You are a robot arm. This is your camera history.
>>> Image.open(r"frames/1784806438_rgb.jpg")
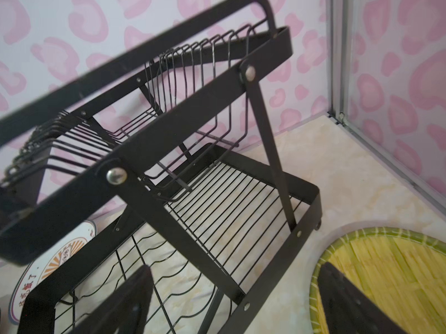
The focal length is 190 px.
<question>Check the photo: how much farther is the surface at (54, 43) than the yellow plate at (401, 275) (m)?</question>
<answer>0.116</answer>
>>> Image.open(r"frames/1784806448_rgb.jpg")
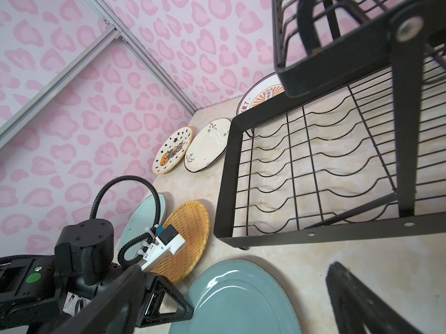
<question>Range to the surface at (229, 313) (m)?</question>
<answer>0.293</answer>
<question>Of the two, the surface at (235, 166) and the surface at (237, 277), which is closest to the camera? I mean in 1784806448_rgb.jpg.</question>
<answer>surface at (237, 277)</answer>
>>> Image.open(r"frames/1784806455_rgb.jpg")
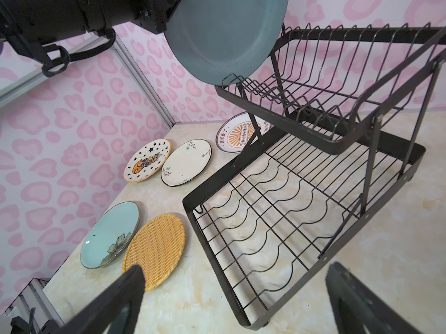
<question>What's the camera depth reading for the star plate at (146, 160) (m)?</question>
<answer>0.797</answer>
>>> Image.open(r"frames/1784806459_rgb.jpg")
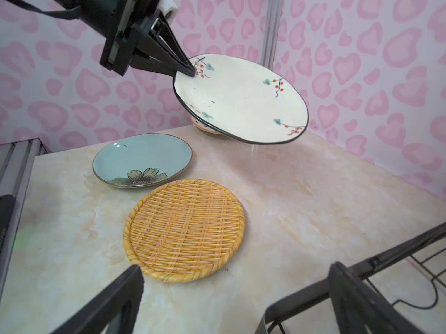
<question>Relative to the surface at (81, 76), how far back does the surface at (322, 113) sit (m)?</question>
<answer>0.108</answer>
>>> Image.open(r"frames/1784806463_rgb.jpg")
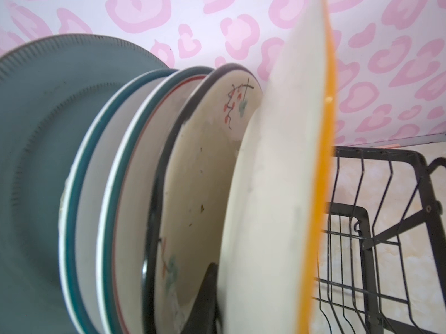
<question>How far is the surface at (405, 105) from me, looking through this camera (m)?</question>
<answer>0.375</answer>
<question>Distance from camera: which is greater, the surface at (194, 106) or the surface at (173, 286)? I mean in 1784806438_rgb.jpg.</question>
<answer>surface at (173, 286)</answer>
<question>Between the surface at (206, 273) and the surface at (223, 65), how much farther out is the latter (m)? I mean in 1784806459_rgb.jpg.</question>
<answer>0.085</answer>
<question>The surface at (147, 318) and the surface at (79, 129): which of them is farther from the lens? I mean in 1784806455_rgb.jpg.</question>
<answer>surface at (79, 129)</answer>
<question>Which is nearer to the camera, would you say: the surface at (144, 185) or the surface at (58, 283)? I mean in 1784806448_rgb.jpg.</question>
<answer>surface at (58, 283)</answer>
